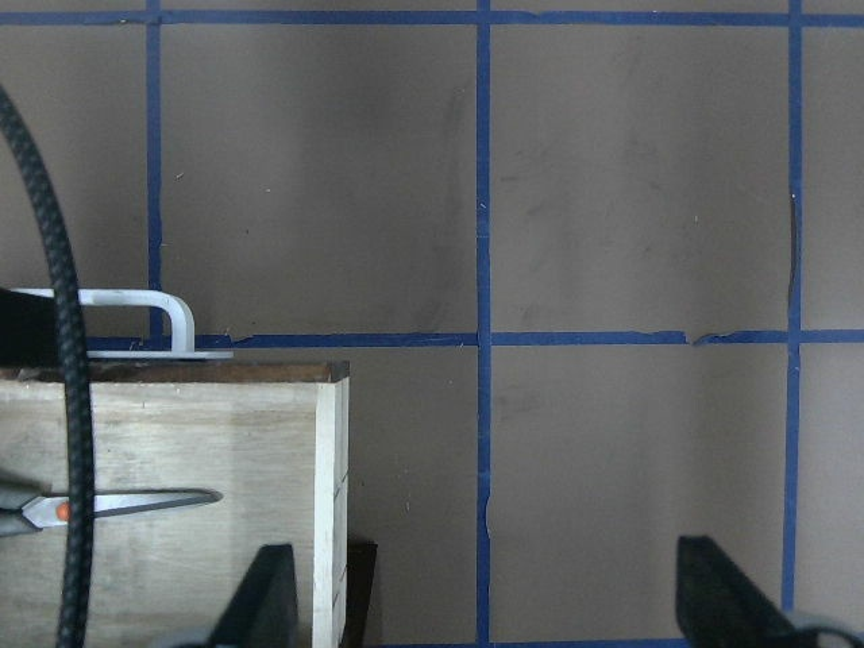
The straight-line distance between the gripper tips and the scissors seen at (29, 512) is 30.6 centimetres.
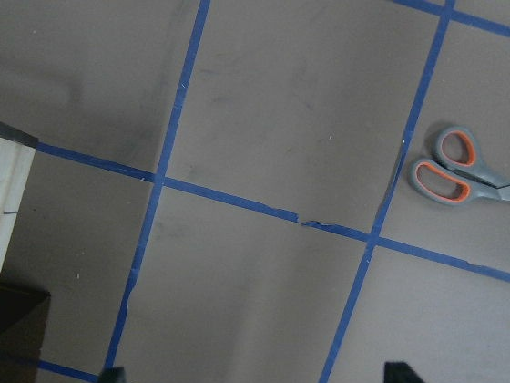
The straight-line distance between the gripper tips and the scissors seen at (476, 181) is 39.0 centimetres.
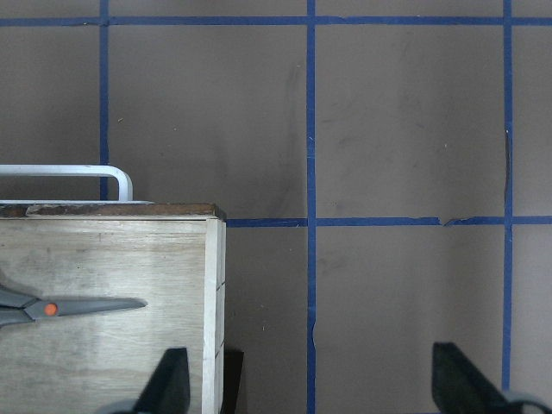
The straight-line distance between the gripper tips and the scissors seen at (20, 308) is 30.5 centimetres.
